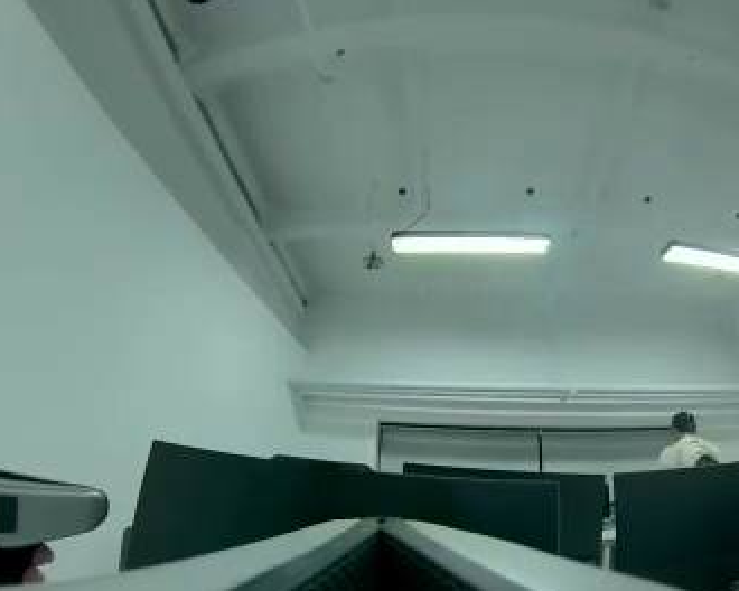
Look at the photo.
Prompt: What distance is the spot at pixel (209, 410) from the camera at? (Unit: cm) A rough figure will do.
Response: About 200 centimetres

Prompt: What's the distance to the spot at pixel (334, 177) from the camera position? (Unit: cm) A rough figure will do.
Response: About 286 centimetres

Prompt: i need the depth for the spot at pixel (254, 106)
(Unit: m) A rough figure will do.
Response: About 2.39 metres

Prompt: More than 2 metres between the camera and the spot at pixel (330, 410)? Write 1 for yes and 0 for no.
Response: 1

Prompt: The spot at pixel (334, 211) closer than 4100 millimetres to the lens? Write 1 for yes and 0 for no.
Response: 1

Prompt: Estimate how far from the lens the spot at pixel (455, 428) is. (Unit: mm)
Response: About 3310 millimetres

